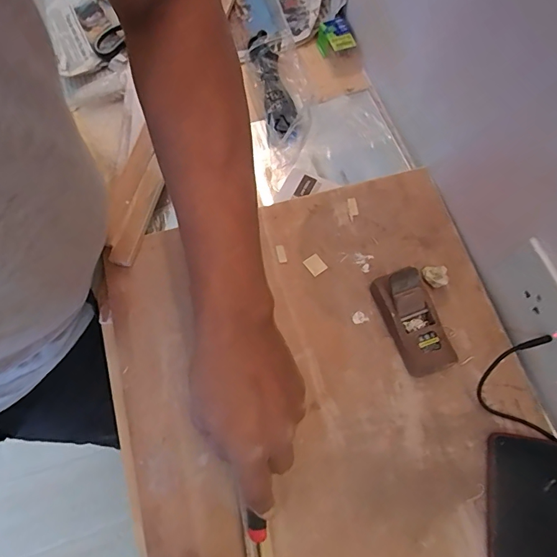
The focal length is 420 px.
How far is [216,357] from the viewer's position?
289mm

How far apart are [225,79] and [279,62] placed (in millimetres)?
310

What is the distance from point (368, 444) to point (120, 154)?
450 mm

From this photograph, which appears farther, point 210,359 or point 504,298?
point 504,298

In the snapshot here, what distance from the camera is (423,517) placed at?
0.382m

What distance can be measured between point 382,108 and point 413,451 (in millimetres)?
430

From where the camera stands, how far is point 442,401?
0.416 metres

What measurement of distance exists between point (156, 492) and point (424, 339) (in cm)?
29.2

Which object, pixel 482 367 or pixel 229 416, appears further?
pixel 482 367

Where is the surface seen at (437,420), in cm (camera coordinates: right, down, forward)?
(15.3, 13.7, 40.8)

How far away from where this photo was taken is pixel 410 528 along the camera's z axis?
379 mm

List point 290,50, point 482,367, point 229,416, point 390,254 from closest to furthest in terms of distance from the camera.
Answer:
1. point 229,416
2. point 482,367
3. point 390,254
4. point 290,50

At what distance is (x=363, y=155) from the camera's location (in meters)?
0.540

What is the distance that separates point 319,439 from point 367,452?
47 millimetres

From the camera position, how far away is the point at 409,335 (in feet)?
1.361

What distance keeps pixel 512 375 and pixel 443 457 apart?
0.109m

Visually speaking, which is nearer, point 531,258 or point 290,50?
point 531,258

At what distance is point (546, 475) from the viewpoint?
1.237ft

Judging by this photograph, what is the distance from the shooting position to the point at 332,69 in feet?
1.952

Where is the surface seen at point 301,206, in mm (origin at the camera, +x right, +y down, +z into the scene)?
(27, -84, 498)

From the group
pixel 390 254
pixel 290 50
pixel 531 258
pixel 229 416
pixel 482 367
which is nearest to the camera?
pixel 229 416

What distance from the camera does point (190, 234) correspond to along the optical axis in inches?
12.05

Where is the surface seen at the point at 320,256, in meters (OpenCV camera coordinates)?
(0.047, -0.025, 0.479)
